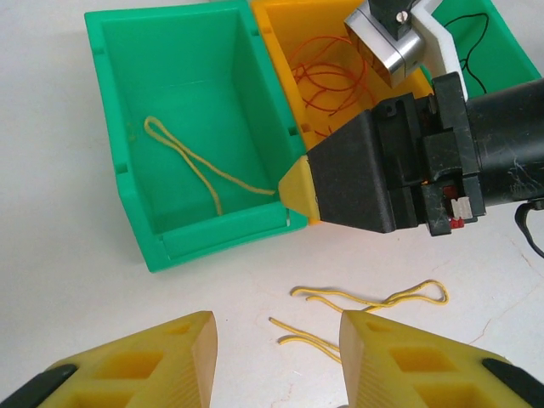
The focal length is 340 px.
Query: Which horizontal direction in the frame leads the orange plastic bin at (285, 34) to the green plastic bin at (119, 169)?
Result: left
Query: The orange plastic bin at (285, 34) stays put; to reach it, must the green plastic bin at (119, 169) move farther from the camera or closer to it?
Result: farther
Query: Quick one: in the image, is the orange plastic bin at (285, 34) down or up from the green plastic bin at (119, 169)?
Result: up
